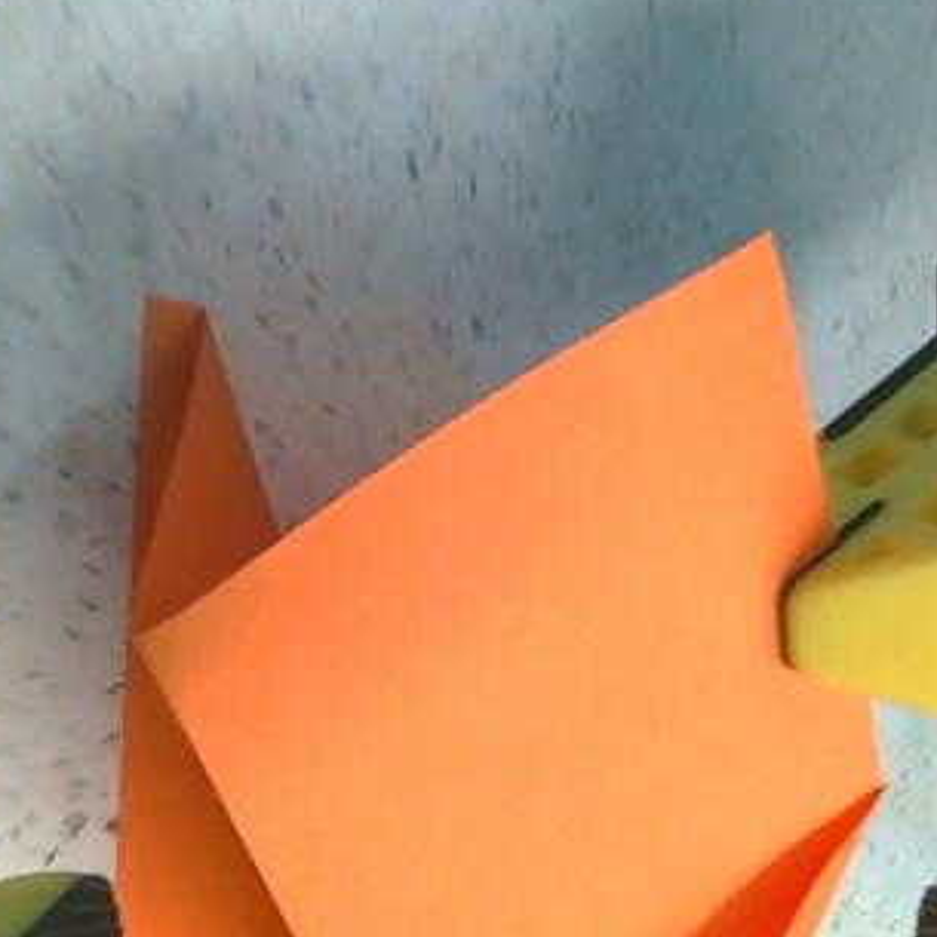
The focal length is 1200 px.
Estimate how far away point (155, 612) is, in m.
0.173
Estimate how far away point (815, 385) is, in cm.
32.8
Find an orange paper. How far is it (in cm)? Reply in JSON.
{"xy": [490, 806], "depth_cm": 14.7}
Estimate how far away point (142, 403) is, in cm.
17.7
